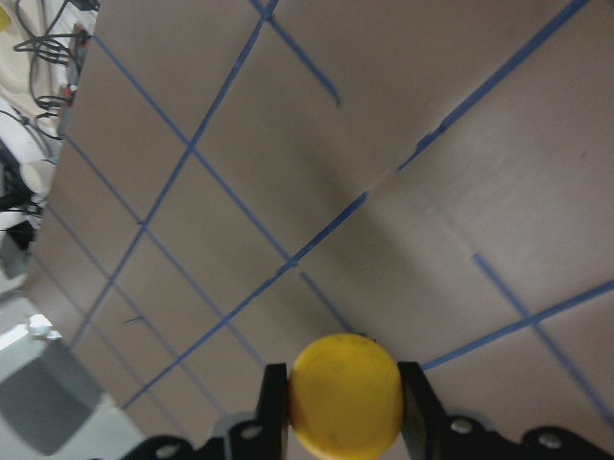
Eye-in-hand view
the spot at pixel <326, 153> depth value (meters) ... 0.507
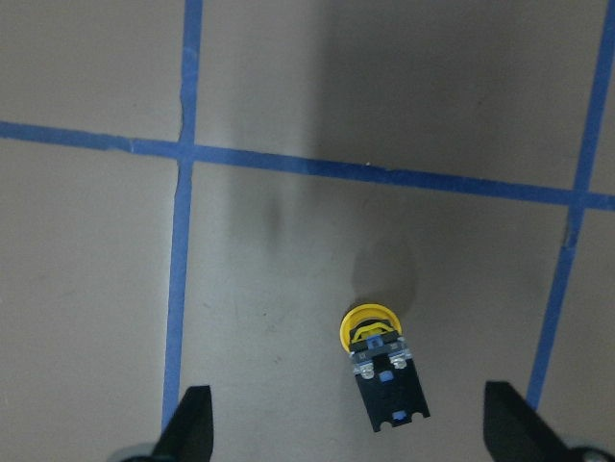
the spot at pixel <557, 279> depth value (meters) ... 0.268
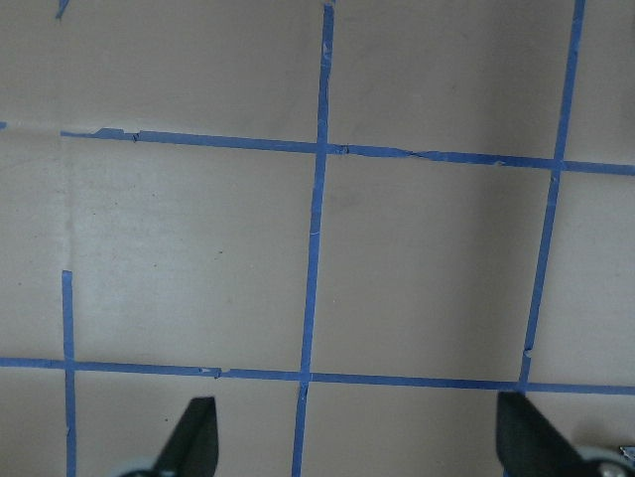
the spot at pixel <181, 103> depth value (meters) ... 0.437
